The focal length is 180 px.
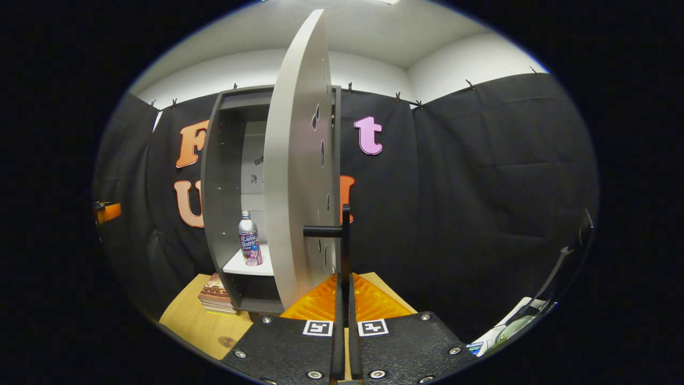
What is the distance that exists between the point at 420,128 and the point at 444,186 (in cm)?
46.5

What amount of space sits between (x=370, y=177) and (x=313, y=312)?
0.873m

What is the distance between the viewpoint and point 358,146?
2.937ft

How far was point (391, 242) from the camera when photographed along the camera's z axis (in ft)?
3.138

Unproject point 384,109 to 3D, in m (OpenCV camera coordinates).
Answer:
(0.264, -0.627, 0.934)

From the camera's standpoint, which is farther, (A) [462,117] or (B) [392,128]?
(B) [392,128]

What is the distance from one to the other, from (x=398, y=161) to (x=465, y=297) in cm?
93.1

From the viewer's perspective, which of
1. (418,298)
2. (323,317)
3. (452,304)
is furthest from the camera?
(418,298)

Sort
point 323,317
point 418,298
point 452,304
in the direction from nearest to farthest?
1. point 323,317
2. point 452,304
3. point 418,298

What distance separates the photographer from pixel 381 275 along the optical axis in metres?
0.955

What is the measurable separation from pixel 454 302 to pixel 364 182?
0.910 metres

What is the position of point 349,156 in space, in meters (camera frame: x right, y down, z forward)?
(0.036, -0.241, 0.887)

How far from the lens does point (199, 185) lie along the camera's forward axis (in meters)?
0.597

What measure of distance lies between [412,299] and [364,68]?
6.385ft

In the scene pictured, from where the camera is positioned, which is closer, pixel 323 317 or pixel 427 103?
pixel 323 317

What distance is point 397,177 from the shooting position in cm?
94.5

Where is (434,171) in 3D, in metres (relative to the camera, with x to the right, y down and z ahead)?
(0.514, -0.156, 0.852)

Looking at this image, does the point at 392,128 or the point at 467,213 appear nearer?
the point at 467,213

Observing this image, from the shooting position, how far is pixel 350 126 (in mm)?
884

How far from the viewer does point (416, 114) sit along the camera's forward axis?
95.8 cm

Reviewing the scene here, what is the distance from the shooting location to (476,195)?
590mm

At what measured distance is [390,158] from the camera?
92.9 cm

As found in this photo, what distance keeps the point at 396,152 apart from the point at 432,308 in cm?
109.3
